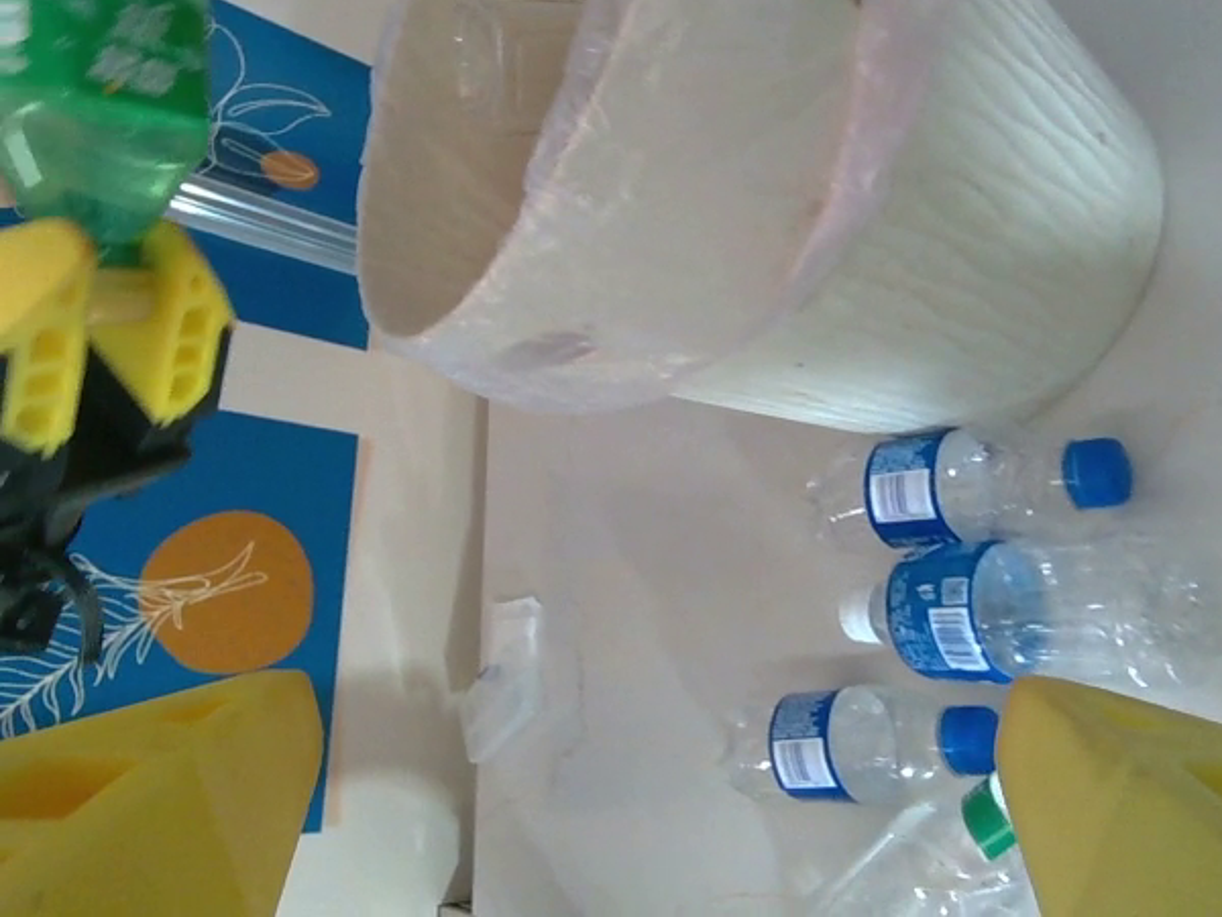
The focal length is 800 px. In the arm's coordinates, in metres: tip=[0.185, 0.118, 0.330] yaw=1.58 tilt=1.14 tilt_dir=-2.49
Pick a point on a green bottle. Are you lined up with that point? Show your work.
Green bottle: at (102, 15)
Where the gripper would land if it went straight down: right of the picture
Offset right in the picture ≈ -0.135 m
Offset up in the picture ≈ 0.171 m
Picture right, in the arm's axes = (cos(yaw), sin(yaw)) = (cos(1.58), sin(1.58)) = (-0.009, 1.000)
Picture up, in the arm's axes = (-sin(yaw), cos(yaw)) = (-1.000, -0.009)
Move = offset right · picture right + offset up · picture up = -0.135 · (-0.009, 1.000) + 0.171 · (-1.000, -0.009) = (-0.170, -0.137) m
Goal = tip + move = (0.185, 0.118) + (-0.170, -0.137) = (0.015, -0.019) m
Distance to move = √((-0.170)² + (-0.137)²) = 0.218 m
Lined up (within 0.02 m)? 0.218 ≥ 0.02, so no
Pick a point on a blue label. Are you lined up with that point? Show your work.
Blue label: at (799, 728)
Where the gripper would land if it went straight down: right of the picture
Offset right in the picture ≈ -0.226 m
Offset up in the picture ≈ -0.006 m
Picture right, in the arm's axes = (cos(yaw), sin(yaw)) = (cos(1.58), sin(1.58)) = (-0.009, 1.000)
Picture up, in the arm's axes = (-sin(yaw), cos(yaw)) = (-1.000, -0.009)
Move = offset right · picture right + offset up · picture up = -0.226 · (-0.009, 1.000) + (-0.006) · (-1.000, -0.009) = (0.008, -0.226) m
Goal = tip + move = (0.185, 0.118) + (0.008, -0.226) = (0.193, -0.108) m
Distance to move = √(0.008² + (-0.226)²) = 0.226 m
Lined up (within 0.02 m)? 0.226 ≥ 0.02, so no
